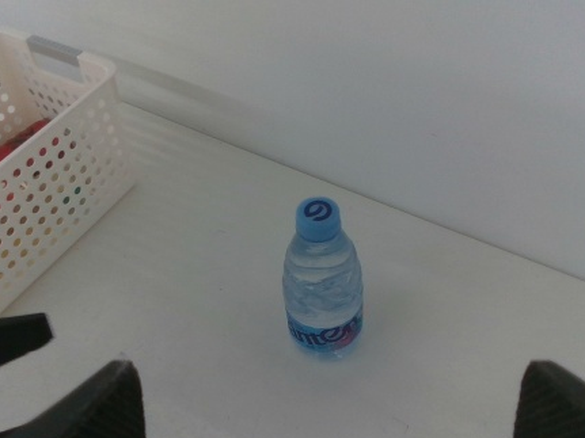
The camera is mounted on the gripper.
The fingertips would draw level with the bottle at (321, 262) after a forward move of 31.9 cm.
From the end effector fingertips to the blue cap it is 31.6 cm.
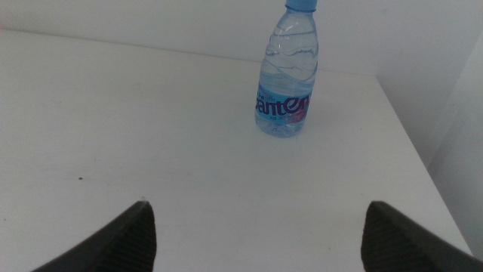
The fingertips would draw level with the bottle after a forward move of 28.8 cm.
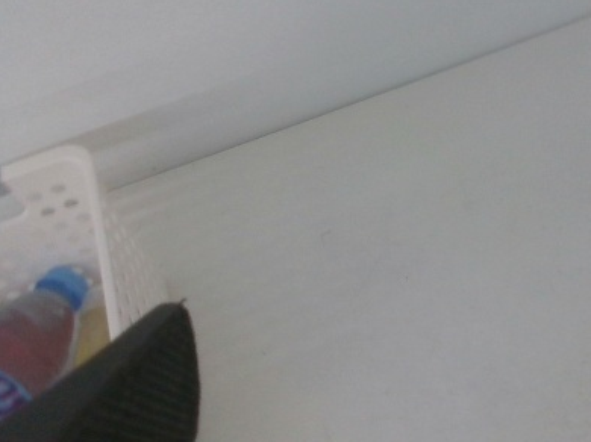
The fingertips would draw level with the bottle at (6, 361) after a forward move of 22.5 cm.
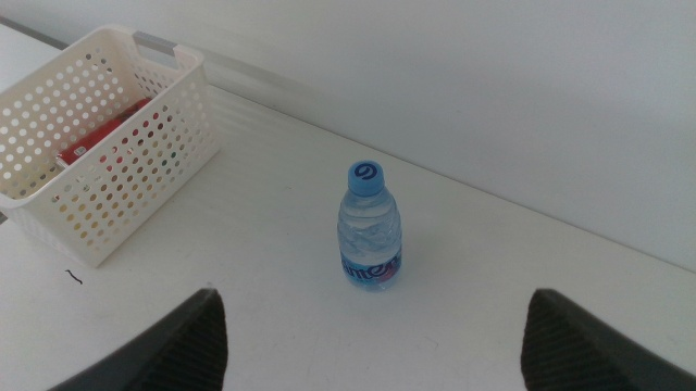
The fingertips would draw level with the blue cap after a forward move of 31.1 cm.
